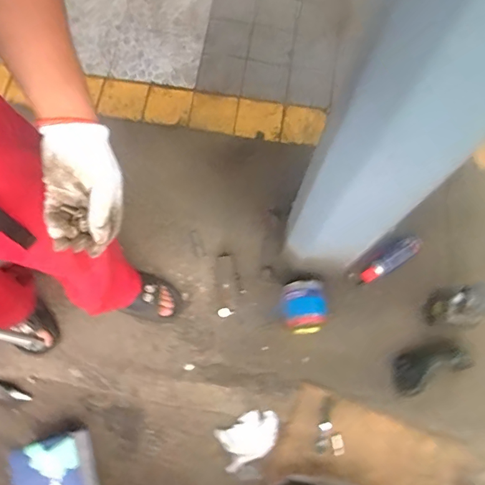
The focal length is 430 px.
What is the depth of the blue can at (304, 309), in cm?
115.8
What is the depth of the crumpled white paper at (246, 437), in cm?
113.9
